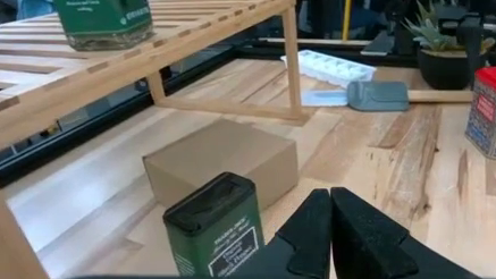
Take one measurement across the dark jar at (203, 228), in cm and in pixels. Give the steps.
Physical size ≈ 6.4 cm
Edges: (167, 238), (259, 215)
Size in the image = √((259 - 167)² + (238 - 215)²) = 95 px
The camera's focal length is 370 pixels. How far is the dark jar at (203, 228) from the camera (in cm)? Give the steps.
Depth = focal length × physical size / size in the image = 370 × 6.4 / 95 = 24.9 cm
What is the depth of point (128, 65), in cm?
24.0
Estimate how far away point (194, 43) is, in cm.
29.8
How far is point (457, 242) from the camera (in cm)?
30.2
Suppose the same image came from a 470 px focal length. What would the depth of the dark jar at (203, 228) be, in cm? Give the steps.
Depth = focal length × physical size / size in the image = 470 × 6.4 / 95 = 31.7 cm
